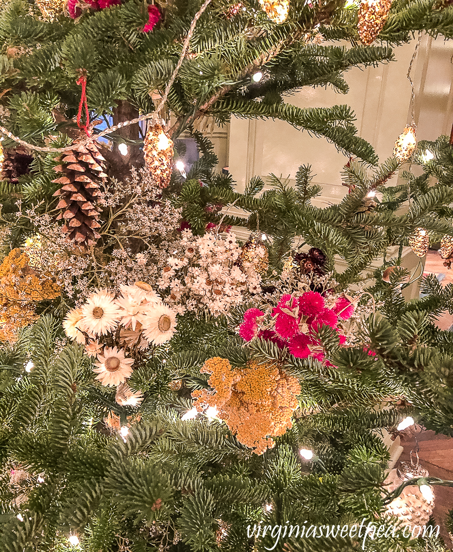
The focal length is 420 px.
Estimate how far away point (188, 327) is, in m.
0.465
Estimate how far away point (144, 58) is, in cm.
34.5
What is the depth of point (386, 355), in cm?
27.7
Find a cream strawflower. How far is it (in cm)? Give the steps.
Position in the image: (100, 313)
Edges: (96, 333), (104, 290)
Span in pixels = sqrt((104 - 96)^2 + (333 - 290)^2) = 44 px
Actual span: about 4.0 cm
Depth = focal length * actual span / span in pixels = 420 * 4.0 / 44 = 38.2 cm
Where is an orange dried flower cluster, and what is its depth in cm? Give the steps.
Position in the image: (251, 399)
Edges: (201, 371), (290, 423)
Span in pixels = sqrt((290 - 201)^2 + (423 - 371)^2) = 103 px
Actual span: about 9.2 cm
Depth = focal length * actual span / span in pixels = 420 * 9.2 / 103 = 37.5 cm
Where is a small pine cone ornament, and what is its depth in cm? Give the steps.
Position in the image: (80, 192)
Edges: (80, 144), (80, 245)
Span in pixels = 245 - 144 = 101 px
Actual span: about 10.1 cm
Depth = focal length * actual span / span in pixels = 420 * 10.1 / 101 = 42.0 cm
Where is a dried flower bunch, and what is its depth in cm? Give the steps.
Position in the image: (119, 239)
Edges: (54, 271), (180, 209)
Span in pixels = sqrt((180 - 54)^2 + (271 - 209)^2) = 140 px
Actual span: about 15.6 cm
Depth = focal length * actual span / span in pixels = 420 * 15.6 / 140 = 46.8 cm
